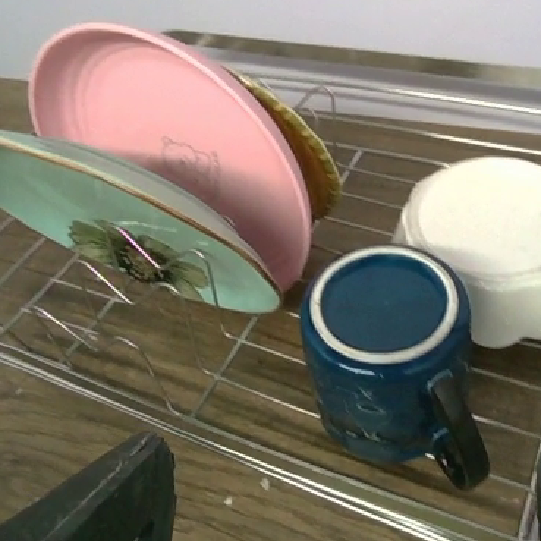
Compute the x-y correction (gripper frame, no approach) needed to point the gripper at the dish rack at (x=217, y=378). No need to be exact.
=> 91 mm to the left and 163 mm down
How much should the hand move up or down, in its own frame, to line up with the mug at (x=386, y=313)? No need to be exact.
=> 65 mm down
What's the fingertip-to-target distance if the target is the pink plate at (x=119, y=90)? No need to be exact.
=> 323 mm
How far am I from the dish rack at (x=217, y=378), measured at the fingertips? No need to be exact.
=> 307 mm
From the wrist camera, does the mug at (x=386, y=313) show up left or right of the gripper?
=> Right
